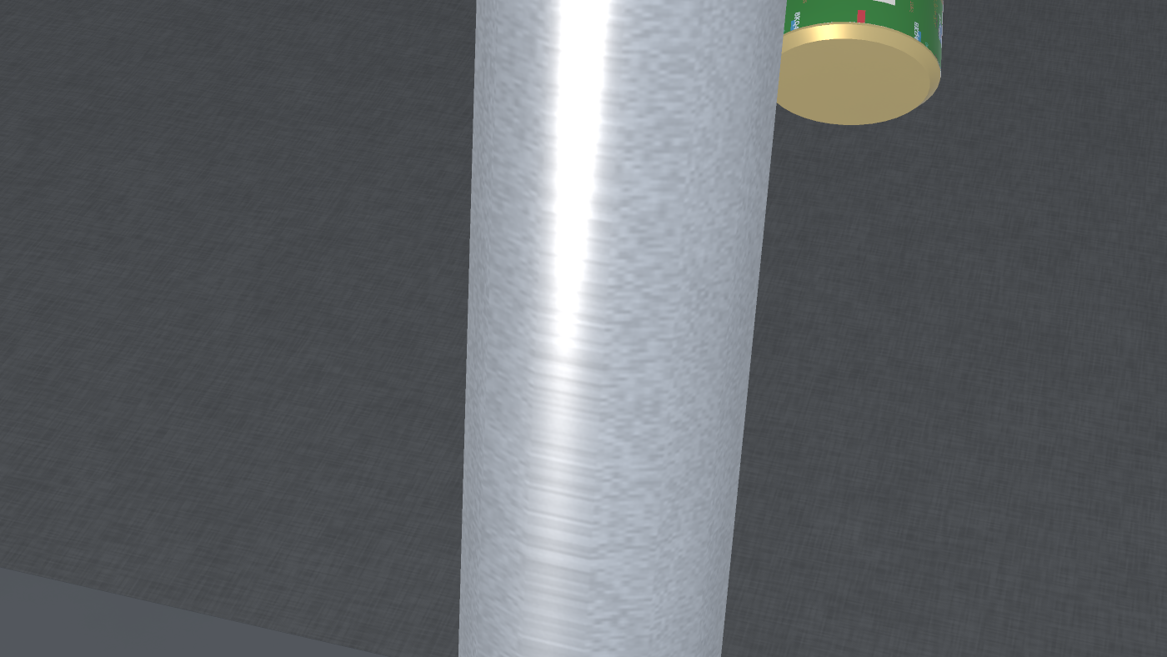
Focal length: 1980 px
### How far away does the point at column 809, row 128 sit from the point where this was shot (meters)?
About 2.50 meters

### The point at column 789, row 122 vs the point at column 248, row 438: is the first one nearer the camera? Yes or no?
No

### Depth of the point at column 666, row 555 from the viewer (meters)?
About 0.33 meters

### Distance, the point at column 248, row 438 to the point at column 666, row 555 (meters)?
About 1.72 meters

